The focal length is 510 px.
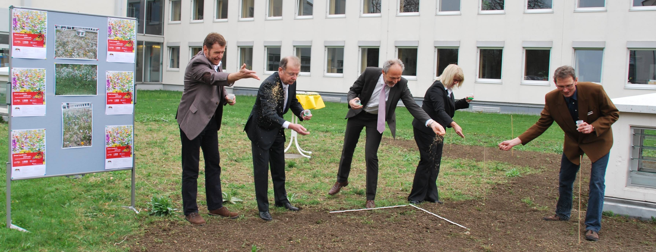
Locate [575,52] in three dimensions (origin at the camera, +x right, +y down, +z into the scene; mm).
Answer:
(10171, -2997, 20781)

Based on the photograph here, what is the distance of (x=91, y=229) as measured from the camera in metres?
4.65

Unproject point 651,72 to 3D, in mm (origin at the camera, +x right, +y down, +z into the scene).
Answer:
(12501, -2065, 19516)

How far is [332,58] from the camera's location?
87.1 feet

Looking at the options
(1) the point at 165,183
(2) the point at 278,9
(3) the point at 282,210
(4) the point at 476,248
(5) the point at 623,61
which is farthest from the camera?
(2) the point at 278,9

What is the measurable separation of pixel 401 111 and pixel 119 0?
11.4 m

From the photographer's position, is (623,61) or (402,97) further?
(623,61)

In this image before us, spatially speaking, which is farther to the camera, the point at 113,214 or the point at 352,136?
the point at 352,136

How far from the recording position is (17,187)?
5840 millimetres

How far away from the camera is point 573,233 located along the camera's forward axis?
5.11 m

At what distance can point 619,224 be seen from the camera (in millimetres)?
5453

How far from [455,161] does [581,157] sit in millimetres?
4083

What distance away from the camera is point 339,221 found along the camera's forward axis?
5223mm

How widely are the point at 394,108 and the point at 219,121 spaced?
2.17m

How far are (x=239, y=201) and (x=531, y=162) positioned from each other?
240 inches

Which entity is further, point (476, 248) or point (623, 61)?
point (623, 61)

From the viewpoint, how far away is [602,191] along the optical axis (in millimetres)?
4973

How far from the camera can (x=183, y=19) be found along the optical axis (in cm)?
3186

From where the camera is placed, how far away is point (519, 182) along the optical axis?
25.2 ft

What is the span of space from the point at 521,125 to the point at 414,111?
40.3 ft

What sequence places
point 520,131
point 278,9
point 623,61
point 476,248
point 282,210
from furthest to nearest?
1. point 278,9
2. point 623,61
3. point 520,131
4. point 282,210
5. point 476,248

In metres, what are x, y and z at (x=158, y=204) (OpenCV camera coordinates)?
(-1.74, 0.81, 5.19)

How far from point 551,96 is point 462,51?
1814 centimetres
